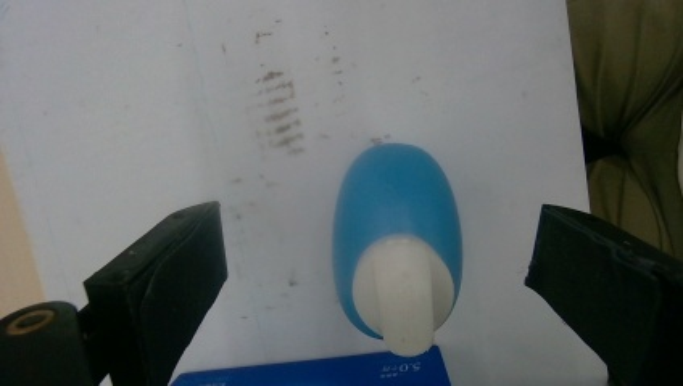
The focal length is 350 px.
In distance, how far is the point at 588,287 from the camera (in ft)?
0.248

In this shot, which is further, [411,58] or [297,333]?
[297,333]

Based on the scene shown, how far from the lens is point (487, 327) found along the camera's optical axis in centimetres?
30.2

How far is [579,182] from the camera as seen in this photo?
28.2 centimetres

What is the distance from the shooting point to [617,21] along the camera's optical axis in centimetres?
36.8

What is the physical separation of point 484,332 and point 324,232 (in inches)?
6.46

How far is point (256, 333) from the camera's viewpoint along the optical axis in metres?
0.319

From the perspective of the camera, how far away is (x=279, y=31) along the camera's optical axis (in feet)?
0.941

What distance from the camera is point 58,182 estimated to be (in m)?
0.319

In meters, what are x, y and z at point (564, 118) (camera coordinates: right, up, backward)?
(0.180, 0.060, -0.277)

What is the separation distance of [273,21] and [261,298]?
9.42 inches

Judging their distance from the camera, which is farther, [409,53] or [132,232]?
[132,232]

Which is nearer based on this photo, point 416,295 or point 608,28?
point 416,295

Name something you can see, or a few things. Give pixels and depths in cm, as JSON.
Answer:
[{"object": "bottle", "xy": [398, 200], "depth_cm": 13.9}]

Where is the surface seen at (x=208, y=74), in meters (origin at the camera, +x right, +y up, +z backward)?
(-0.112, 0.100, -0.296)

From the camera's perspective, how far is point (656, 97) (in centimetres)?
38.7

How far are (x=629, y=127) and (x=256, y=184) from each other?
447mm

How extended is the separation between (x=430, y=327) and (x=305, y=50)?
24.8 cm
